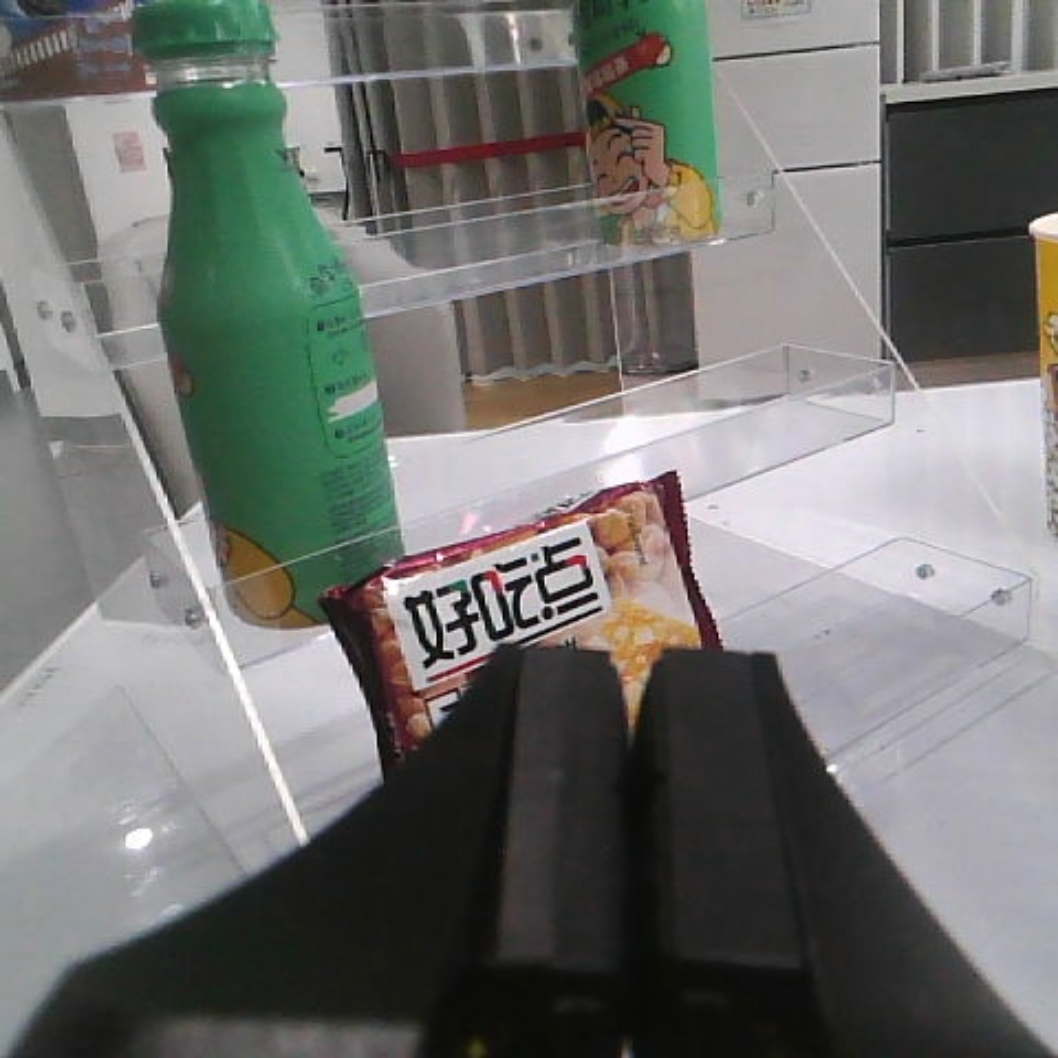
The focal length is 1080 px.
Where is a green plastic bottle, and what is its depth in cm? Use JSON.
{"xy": [272, 331], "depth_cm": 34.7}
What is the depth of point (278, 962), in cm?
6.2
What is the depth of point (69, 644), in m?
0.62
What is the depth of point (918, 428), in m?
0.84
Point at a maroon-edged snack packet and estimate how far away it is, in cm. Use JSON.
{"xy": [530, 618], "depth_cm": 37.1}
